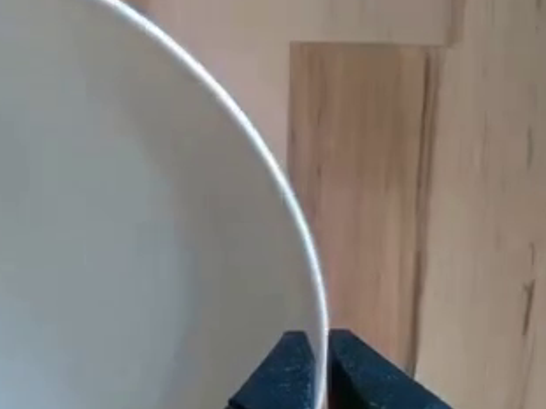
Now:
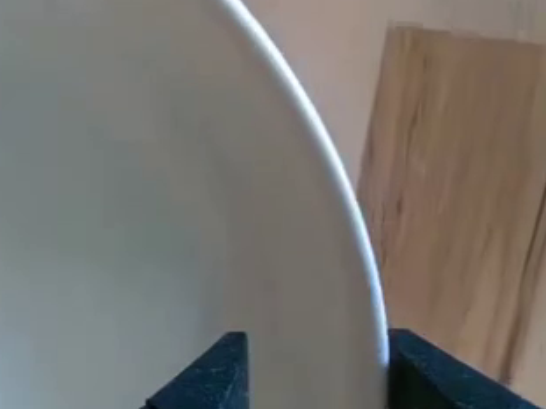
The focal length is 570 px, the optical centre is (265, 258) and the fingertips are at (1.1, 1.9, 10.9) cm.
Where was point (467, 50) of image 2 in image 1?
[349, 54]
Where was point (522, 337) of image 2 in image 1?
[424, 259]
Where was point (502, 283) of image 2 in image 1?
[403, 218]
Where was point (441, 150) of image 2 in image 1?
[343, 128]
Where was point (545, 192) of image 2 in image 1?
[420, 149]
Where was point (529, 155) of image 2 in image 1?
[405, 123]
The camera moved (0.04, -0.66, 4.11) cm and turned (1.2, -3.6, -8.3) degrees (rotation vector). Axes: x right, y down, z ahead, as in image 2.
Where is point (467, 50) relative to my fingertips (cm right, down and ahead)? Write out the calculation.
In image 1: (349, 54)
Lens distortion: small
Without the rotation = (349, 54) rotated by (-1.2, 3.6, 8.3) degrees = (413, 82)
Shift in x = 413 − 467 = -54 px
Pixels from centre = 413 − 265 = 148 px
Depth = (focal length × move right − pixels from centre × move ahead) / shift = (570 × 0.04 − 148 × 4.11) / (-54) = (22.8 − 608.28) / (-54) = -585.48 / (-54) = 10.8 cm
Right of the camera = (x − centre x) × depth / focal length = (467 − 265) × 10.8 / 570 = 3.8 cm
Down from the camera = (y − centre y) × depth / focal length = (50 − 258) × 10.8 / 570 = -3.9 cm
Offset = (right, down, depth) − fingertips = (3.8, -3.9, 10.8) − (1.1, 1.9, 10.9) = (2.7, -5.8, -0.1) cm
Between the fingers? no
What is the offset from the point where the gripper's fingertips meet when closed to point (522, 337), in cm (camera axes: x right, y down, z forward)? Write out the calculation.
In image 1: (424, 259)
Lens distortion: small
Without the rotation = (424, 259) rotated by (-1.2, 3.6, 8.3) degrees = (461, 297)
Shift in x = 461 − 522 = -61 px
Pixels from centre = 461 − 265 = 196 px
Depth = (focal length × move right − pixels from centre × move ahead) / shift = (570 × 0.04 − 196 × 4.11) / (-61) = (22.8 − 805.56) / (-61) = -782.76 / (-61) = 12.8 cm
Right of the camera = (x − centre x) × depth / focal length = (522 − 265) × 12.8 / 570 = 5.8 cm
Down from the camera = (y − centre y) × depth / focal length = (337 − 258) × 12.8 / 570 = 1.8 cm
Offset = (right, down, depth) − fingertips = (5.8, 1.8, 12.8) − (1.1, 1.9, 10.9) = (4.7, -0.1, 1.9) cm
Between the fingers? no
